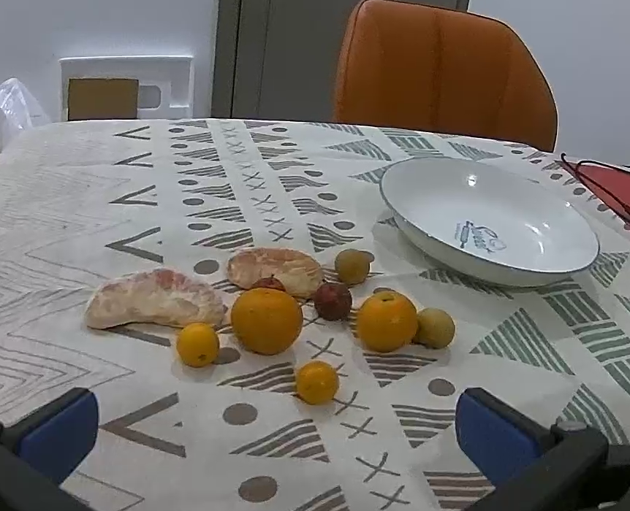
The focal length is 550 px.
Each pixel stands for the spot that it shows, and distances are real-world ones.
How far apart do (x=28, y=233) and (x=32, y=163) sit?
15.2cm

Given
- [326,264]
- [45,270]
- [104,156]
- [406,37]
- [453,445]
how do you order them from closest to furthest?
[453,445] → [45,270] → [326,264] → [104,156] → [406,37]

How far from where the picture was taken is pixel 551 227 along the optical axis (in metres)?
0.498

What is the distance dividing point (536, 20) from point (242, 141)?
50.18 inches

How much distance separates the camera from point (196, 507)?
0.226 metres

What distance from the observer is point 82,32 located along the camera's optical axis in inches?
62.68

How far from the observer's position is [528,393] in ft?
1.063

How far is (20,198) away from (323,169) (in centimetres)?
29.8

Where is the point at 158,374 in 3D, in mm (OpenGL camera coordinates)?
(-88, -68, -294)

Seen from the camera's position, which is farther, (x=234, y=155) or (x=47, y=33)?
(x=47, y=33)

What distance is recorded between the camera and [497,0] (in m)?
1.628

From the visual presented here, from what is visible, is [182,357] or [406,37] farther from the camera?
[406,37]

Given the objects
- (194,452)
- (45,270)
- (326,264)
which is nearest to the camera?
(194,452)

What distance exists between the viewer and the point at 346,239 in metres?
0.447

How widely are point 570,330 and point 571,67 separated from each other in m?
1.208

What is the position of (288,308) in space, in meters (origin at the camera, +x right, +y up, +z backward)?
(-0.016, -0.031, -0.322)

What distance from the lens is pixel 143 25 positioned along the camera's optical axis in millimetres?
1633

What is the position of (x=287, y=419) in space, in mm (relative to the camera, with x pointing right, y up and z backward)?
(-14, -88, -282)

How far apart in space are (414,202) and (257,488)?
327mm

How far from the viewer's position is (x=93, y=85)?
1.647m

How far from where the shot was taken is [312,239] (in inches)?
17.05

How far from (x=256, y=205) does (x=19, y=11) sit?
5.180 ft

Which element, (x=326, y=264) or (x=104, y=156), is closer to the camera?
(x=326, y=264)
